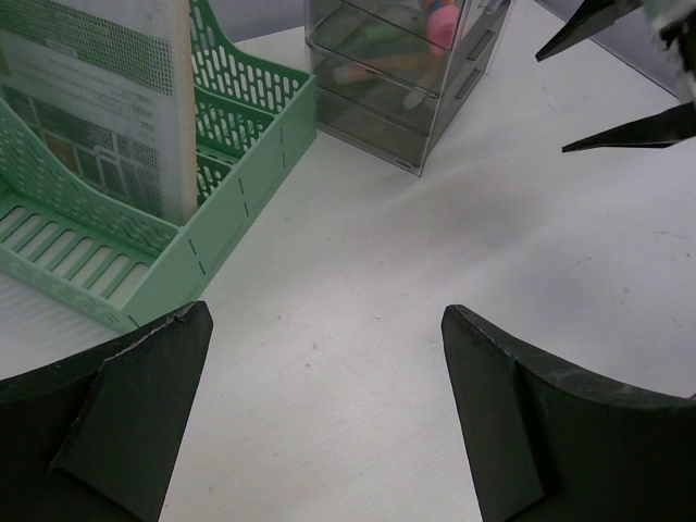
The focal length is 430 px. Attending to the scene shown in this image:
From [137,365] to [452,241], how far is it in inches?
16.09

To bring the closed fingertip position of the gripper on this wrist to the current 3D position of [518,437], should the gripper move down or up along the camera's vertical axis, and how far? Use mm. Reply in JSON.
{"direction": "down", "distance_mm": 19}

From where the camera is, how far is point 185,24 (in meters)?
0.272

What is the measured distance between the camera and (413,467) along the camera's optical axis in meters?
0.346

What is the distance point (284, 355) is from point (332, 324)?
0.054m

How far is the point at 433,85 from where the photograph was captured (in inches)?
16.43

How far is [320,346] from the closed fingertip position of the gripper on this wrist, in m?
0.256

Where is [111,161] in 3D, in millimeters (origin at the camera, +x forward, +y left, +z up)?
(375, 202, 92)

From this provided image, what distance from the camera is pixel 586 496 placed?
0.218ft

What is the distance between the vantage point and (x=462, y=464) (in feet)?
1.144

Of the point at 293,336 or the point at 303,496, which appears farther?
the point at 293,336

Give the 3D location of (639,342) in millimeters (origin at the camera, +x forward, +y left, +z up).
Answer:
(412, -293, -75)

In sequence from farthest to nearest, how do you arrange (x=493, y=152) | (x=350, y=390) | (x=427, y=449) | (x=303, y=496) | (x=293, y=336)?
1. (x=493, y=152)
2. (x=293, y=336)
3. (x=350, y=390)
4. (x=427, y=449)
5. (x=303, y=496)

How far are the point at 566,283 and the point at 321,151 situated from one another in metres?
0.318

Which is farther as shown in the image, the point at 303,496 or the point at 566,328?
the point at 566,328

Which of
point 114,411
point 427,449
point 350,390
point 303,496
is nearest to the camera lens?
point 114,411

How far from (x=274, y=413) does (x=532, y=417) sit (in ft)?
1.033

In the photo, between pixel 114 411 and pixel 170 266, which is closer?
pixel 114 411

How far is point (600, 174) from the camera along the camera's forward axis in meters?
0.532

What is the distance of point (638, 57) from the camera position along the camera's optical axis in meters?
0.701

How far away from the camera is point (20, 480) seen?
6.5cm

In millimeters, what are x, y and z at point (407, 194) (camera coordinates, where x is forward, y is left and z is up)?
(502, -79, 83)

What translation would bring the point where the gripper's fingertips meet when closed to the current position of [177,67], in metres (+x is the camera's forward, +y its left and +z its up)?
(0.139, 0.105, 0.151)

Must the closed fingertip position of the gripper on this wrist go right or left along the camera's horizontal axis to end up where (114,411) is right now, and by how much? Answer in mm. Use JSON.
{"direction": "left", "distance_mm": 42}

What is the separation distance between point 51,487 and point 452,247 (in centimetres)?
43.2

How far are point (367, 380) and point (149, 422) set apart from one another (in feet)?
0.966

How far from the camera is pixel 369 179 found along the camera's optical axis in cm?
51.2
